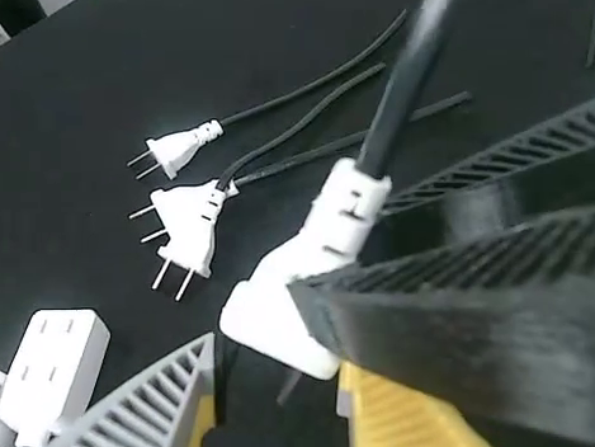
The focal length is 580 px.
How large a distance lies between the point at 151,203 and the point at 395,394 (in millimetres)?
214

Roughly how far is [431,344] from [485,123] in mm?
232

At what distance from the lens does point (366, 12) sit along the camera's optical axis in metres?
0.371

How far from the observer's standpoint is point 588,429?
0.234 feet

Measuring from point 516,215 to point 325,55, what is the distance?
0.831ft

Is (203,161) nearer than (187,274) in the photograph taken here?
No

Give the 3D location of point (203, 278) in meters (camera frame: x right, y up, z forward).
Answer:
(-0.043, -0.025, 0.262)

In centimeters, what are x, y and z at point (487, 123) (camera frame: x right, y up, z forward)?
(9.3, 4.9, 29.5)

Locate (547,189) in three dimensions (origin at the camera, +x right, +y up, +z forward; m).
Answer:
(0.049, 0.006, 0.119)

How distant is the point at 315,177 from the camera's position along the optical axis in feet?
0.957

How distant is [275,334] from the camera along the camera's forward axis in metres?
0.120

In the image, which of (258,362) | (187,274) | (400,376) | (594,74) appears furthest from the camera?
(594,74)

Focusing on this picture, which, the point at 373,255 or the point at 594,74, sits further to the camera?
the point at 594,74

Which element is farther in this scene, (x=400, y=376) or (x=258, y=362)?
(x=258, y=362)

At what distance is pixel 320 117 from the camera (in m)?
0.319

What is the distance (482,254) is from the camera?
0.092 meters

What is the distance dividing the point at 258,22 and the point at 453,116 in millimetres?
154

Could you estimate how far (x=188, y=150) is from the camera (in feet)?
1.004

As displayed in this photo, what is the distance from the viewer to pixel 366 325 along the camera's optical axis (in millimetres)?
96

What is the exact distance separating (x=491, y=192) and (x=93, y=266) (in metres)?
0.212

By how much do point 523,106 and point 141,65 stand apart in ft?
0.762

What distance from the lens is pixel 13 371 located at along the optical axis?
8.74 inches

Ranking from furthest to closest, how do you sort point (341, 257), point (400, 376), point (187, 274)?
point (187, 274) → point (341, 257) → point (400, 376)
